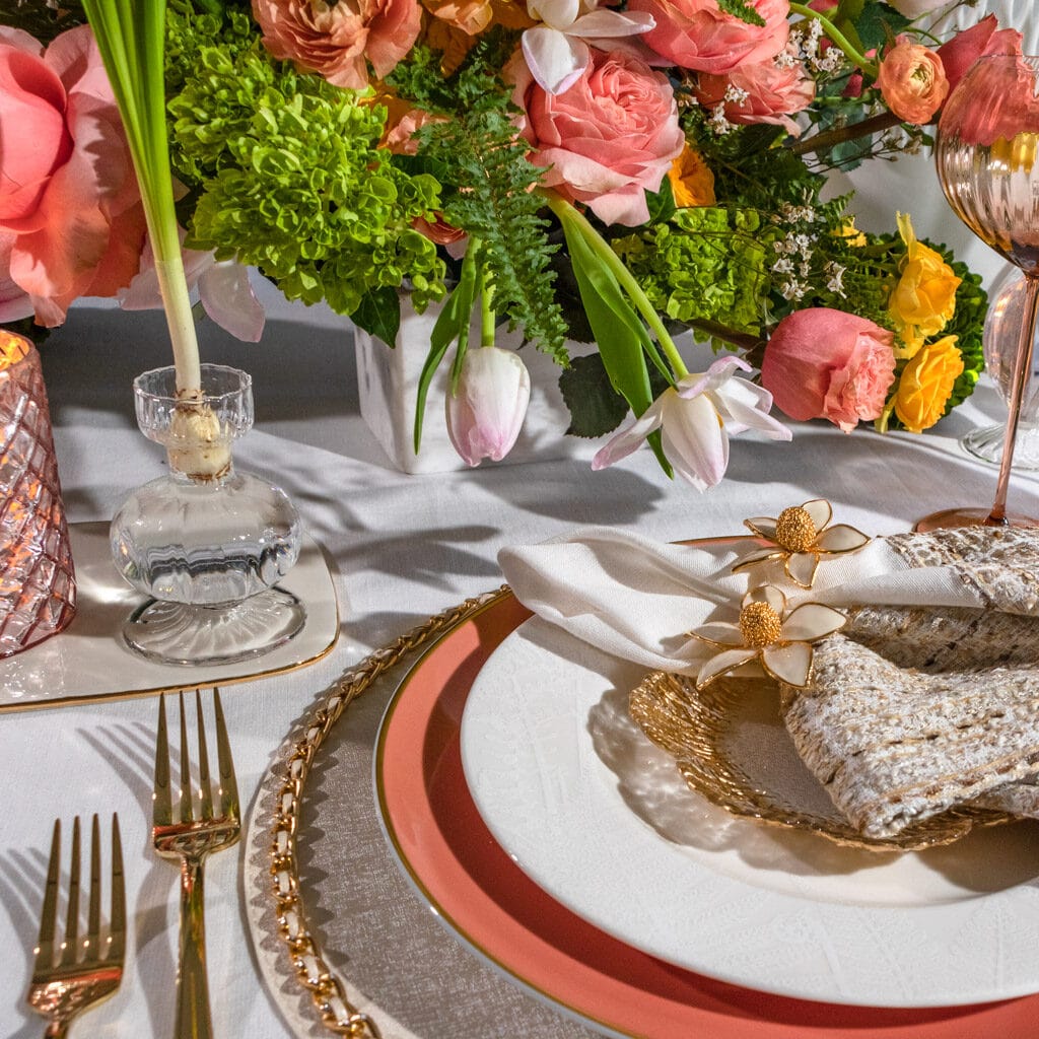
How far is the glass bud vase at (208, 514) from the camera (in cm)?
57.8
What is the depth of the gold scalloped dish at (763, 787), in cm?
47.0
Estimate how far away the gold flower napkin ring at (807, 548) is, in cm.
54.4
